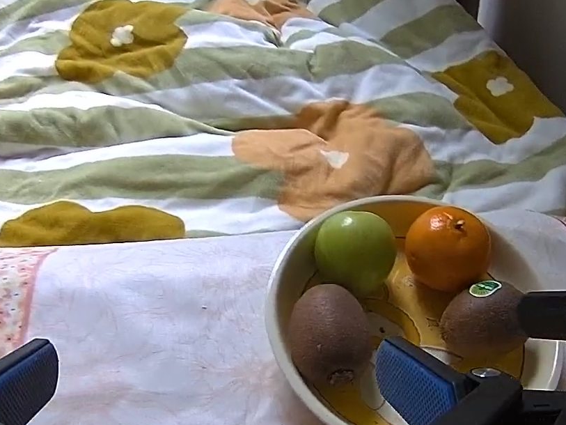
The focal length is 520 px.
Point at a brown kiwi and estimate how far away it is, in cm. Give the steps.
Position in the image: (326, 331)
Endpoints: (288, 344), (368, 326)
Size in pixels = √((368 - 288)² + (344 - 326)²) = 82 px
Real size ≈ 4.8 cm
Distance = focal length × real size / size in pixels = 520 × 4.8 / 82 = 30.4 cm
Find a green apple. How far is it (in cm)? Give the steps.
Position in the image: (354, 249)
Endpoints: (318, 230), (390, 268)
Size in pixels = √((390 - 318)² + (268 - 230)²) = 81 px
Real size ≈ 5.4 cm
Distance = focal length × real size / size in pixels = 520 × 5.4 / 81 = 34.7 cm
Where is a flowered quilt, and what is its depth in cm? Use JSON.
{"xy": [202, 105], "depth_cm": 79.9}
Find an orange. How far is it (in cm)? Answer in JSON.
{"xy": [446, 240], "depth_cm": 31.5}
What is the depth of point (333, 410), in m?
0.282
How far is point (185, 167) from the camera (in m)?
0.696
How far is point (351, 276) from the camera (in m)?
0.322
